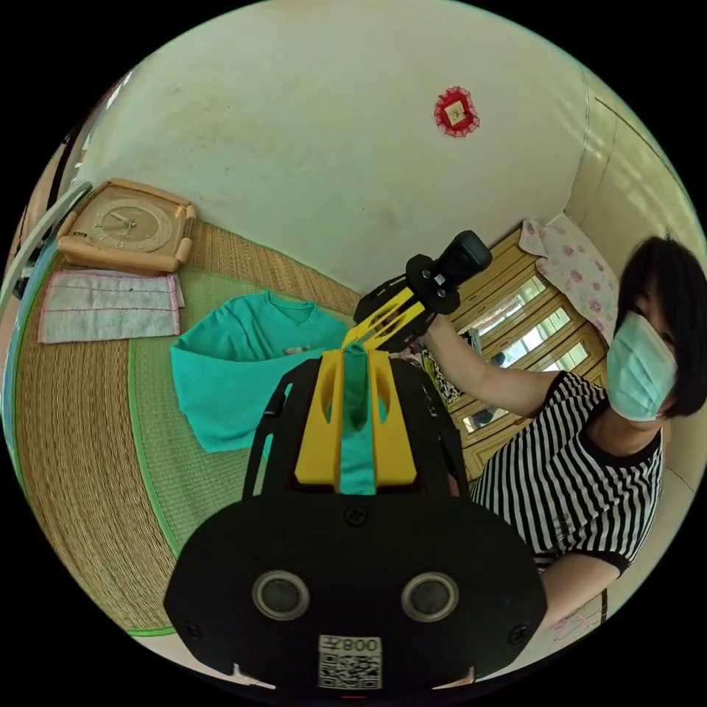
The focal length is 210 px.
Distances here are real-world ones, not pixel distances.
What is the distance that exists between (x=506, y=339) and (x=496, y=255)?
0.891m

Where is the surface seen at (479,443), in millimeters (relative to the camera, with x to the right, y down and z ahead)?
(1310, 876, 1876)

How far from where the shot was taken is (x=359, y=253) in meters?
1.194

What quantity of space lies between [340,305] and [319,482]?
3.776 ft

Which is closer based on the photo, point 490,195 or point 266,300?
point 266,300

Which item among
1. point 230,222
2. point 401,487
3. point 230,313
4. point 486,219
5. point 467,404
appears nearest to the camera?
point 401,487

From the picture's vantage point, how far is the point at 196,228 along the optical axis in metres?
0.533

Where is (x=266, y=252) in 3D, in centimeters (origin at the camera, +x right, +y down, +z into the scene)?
(-40.6, -49.8, 82.9)

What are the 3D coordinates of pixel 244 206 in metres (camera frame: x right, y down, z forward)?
(-0.441, -0.610, 0.617)

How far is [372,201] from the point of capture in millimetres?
863

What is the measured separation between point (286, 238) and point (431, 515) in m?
1.091

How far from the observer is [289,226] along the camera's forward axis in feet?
2.666

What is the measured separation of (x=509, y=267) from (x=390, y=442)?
7.968 ft

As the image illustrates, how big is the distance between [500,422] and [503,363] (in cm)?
60.7

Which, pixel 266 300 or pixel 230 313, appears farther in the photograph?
pixel 266 300

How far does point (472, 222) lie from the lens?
50.84 inches

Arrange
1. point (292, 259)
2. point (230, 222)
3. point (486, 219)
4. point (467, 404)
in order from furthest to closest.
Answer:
point (467, 404), point (486, 219), point (292, 259), point (230, 222)

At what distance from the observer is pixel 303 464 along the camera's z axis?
0.066 meters

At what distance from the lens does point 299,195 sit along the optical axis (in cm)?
68.8

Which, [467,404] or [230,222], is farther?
[467,404]

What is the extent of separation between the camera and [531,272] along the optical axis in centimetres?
152.6

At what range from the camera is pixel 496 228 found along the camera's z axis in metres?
1.490

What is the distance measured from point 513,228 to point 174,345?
9.229 feet
